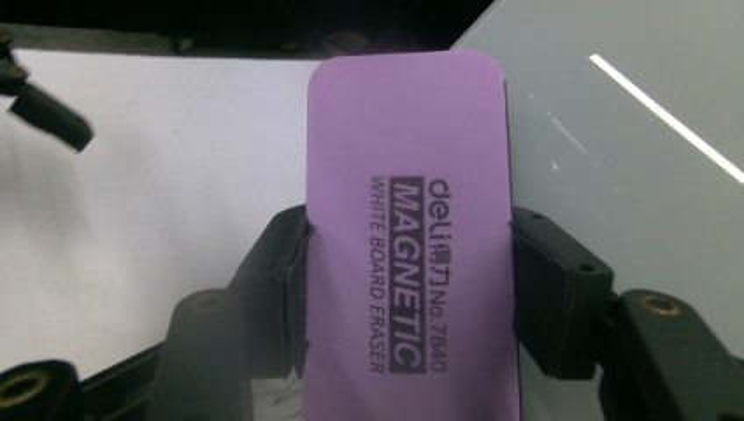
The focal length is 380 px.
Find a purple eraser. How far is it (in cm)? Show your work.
Location: (411, 353)
Edge pixels: (314, 236), (509, 236)
Size in pixels = 509 - 314 = 195 px
Real size ~ 4.6 cm
Depth = focal length * real size / size in pixels = 380 * 4.6 / 195 = 9.0 cm
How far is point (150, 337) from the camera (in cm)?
22.9
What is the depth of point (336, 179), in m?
0.093
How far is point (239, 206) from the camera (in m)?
0.303
